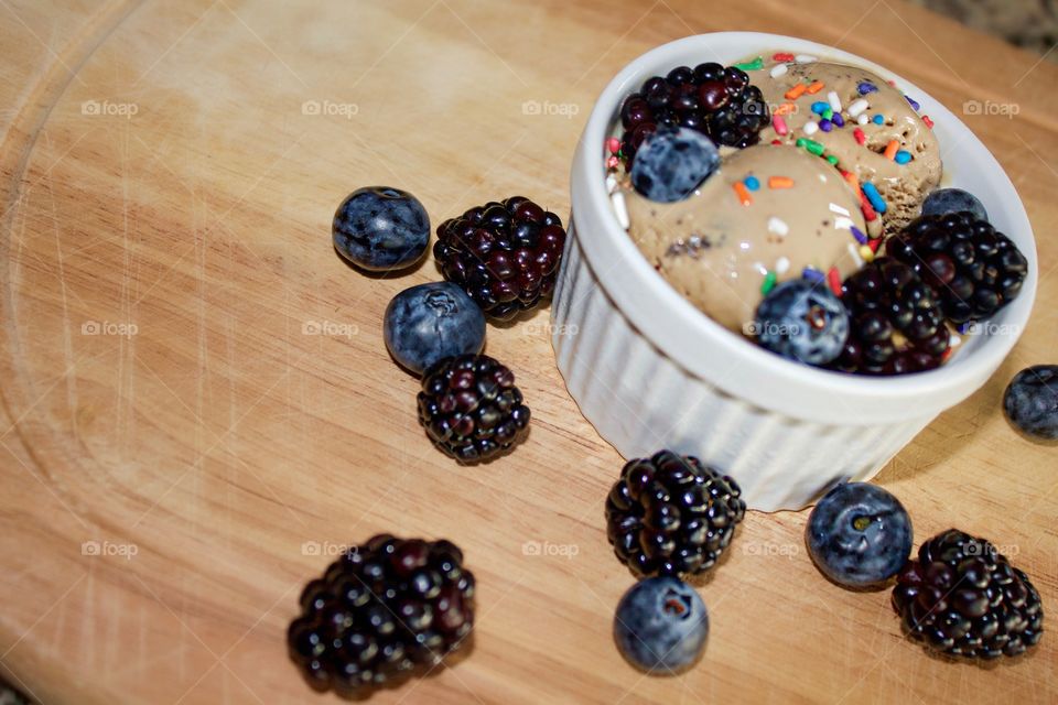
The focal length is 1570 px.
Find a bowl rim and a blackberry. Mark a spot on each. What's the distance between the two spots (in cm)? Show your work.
Bowl rim: at (723, 343), depth ≈ 27.1 cm
Blackberry: at (381, 614), depth ≈ 26.3 cm
Gap across the image ≈ 7.4 cm
Depth gap = 27.1 - 26.3 = 0.8 cm
Straight-line distance = √(gap across the image² + depth gap²) = √(7.4² + 0.8²) = 7.4 cm
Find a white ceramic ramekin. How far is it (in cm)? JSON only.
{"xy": [726, 372], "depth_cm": 27.5}
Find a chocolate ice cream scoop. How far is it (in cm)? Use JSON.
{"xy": [752, 231], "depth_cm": 28.0}
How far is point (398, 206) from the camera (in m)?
0.320
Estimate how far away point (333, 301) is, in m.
0.324
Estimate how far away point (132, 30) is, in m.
0.358
